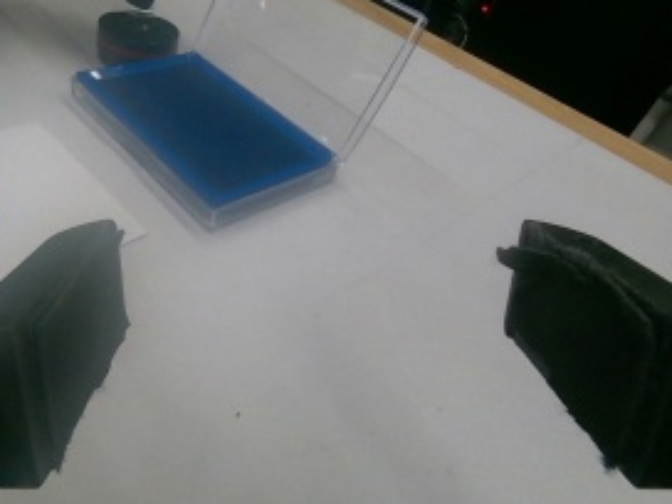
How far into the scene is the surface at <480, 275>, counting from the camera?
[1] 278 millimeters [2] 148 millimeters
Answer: [1] 278 millimeters
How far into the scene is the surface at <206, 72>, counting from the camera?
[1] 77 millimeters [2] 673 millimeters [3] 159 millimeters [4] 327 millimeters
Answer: [4] 327 millimeters
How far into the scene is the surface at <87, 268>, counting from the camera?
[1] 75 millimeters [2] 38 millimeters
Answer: [1] 75 millimeters
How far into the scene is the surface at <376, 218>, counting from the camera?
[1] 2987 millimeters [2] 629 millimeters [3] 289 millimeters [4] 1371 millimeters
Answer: [3] 289 millimeters
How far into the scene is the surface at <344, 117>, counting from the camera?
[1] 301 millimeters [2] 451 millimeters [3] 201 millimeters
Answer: [1] 301 millimeters
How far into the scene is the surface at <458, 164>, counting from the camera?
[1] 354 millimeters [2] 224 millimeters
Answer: [1] 354 millimeters
